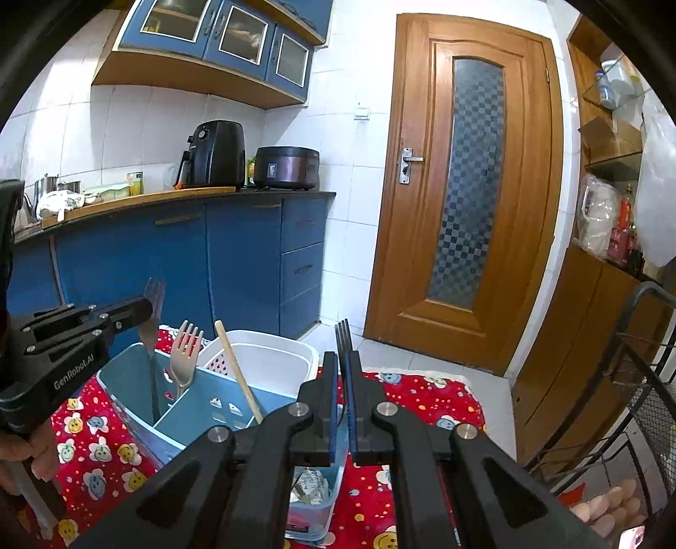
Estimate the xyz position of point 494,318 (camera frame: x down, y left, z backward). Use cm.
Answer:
(12.4, -78.5, -113.2)

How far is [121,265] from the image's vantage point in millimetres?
456

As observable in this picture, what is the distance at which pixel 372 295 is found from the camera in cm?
137.9

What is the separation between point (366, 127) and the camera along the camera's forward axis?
3.639 ft

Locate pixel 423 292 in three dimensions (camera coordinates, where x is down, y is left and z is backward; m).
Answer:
(-0.008, -0.428, -1.257)

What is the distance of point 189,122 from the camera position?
2.897 ft

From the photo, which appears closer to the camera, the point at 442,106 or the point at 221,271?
the point at 221,271

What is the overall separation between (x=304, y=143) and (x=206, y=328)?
3.623 ft

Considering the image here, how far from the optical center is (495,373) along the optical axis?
1209 mm

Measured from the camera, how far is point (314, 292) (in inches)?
57.84

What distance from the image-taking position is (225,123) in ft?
2.50

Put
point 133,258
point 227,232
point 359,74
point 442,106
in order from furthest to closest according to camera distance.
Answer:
1. point 359,74
2. point 442,106
3. point 227,232
4. point 133,258

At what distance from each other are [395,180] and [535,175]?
27.11 inches

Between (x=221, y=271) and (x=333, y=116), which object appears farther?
(x=333, y=116)

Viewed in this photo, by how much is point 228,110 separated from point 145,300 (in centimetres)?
140.3

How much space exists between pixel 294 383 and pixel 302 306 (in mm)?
1075

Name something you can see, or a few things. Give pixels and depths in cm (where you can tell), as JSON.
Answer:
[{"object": "red patterned cloth", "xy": [423, 401], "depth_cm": 32.1}, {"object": "blue utensil caddy", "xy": [190, 406], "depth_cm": 16.6}, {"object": "black wire rack", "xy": [634, 380]}, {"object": "beige fork", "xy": [186, 351], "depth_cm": 16.5}, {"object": "wooden stick", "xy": [237, 372], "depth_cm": 15.5}, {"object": "white basket", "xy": [271, 359], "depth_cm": 30.7}]

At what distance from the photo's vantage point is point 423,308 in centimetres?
128.0
